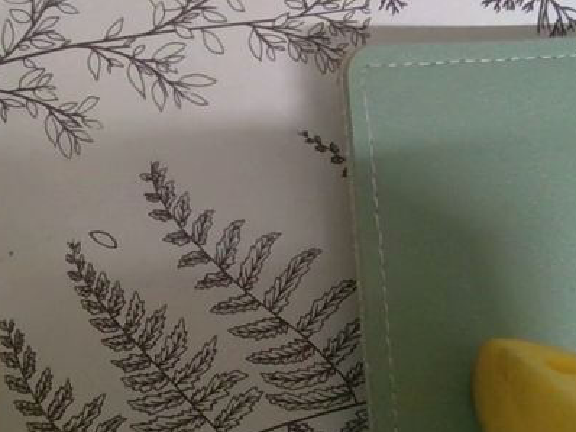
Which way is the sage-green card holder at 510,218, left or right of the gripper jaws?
right

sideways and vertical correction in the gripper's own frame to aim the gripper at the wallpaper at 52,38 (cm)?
3 cm left / 5 cm up

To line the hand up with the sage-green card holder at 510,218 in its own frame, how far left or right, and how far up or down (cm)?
5 cm right / 2 cm up

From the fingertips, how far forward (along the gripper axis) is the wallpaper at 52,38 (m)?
0.03 m

